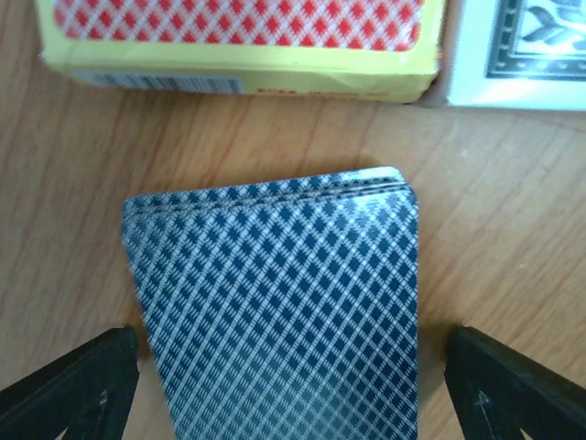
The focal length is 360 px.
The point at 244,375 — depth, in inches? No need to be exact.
3 inches
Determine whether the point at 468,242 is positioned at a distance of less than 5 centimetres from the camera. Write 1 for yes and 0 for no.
0
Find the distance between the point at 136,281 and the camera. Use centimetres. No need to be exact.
8 centimetres
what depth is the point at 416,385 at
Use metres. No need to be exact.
0.09 metres
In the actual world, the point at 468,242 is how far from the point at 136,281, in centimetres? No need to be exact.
8 centimetres
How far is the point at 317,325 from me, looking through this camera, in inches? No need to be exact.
3 inches
